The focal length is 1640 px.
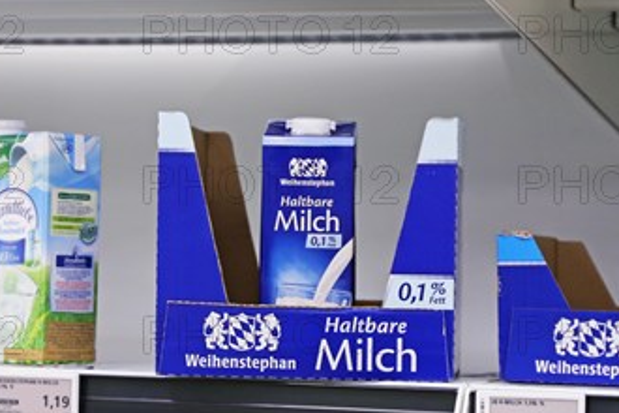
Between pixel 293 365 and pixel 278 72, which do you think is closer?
pixel 293 365

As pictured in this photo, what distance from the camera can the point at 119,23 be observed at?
2.48 m

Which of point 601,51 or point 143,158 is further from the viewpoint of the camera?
point 143,158

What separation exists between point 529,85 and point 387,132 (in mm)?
218

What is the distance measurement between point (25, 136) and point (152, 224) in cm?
71

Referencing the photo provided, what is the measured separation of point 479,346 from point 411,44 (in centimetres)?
45

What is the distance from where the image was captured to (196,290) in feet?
5.53

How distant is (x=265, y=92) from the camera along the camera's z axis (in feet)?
8.04

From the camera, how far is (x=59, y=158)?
5.89ft

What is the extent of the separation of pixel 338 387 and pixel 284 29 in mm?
905

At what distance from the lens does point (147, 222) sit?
2.49 meters

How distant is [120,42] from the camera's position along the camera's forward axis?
2.52 meters

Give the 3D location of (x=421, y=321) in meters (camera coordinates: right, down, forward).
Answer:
(0.11, 0.11, 1.62)

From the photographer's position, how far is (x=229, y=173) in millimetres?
1840

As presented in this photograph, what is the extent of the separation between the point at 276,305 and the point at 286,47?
2.66ft

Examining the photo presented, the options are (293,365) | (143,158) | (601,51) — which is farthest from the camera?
(143,158)

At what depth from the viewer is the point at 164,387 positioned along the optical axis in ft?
5.51

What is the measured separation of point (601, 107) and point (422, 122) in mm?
382

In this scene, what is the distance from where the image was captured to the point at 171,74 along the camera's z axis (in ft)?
8.16

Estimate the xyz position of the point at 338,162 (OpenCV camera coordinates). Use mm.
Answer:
(30, -46, 1719)

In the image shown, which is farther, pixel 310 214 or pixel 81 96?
pixel 81 96

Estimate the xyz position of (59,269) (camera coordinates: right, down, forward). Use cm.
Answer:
(-27, 7, 179)

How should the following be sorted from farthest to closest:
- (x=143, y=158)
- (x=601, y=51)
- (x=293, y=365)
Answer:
(x=143, y=158) → (x=601, y=51) → (x=293, y=365)
